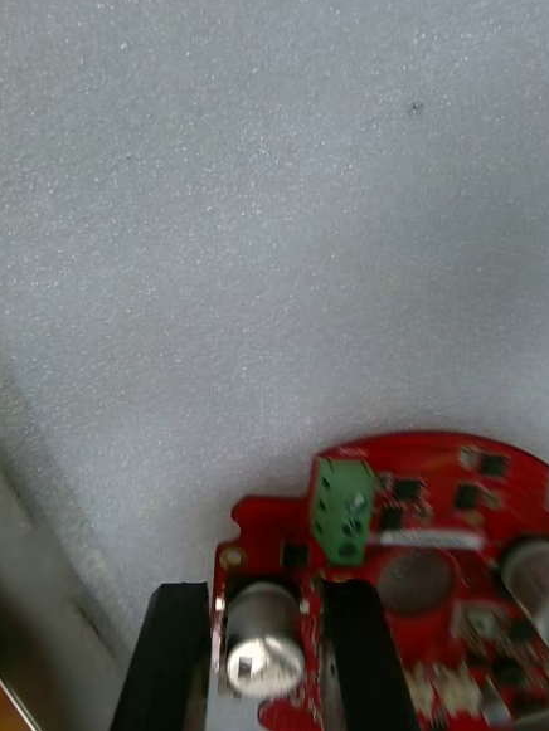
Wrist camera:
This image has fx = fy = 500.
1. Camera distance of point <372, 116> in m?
0.090
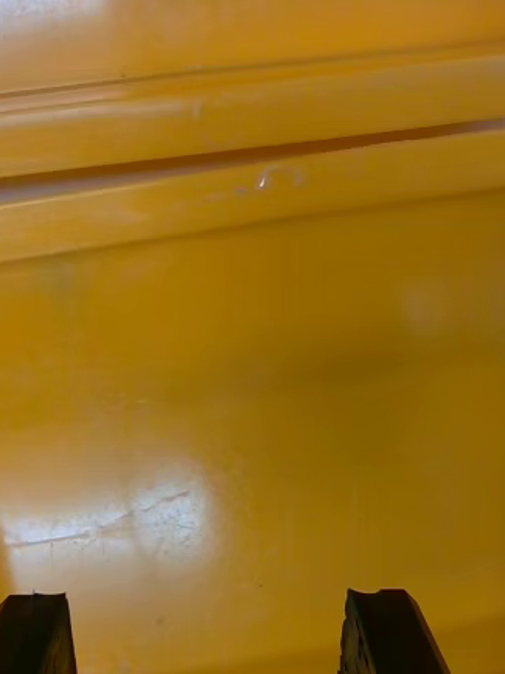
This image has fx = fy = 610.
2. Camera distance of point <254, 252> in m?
0.223
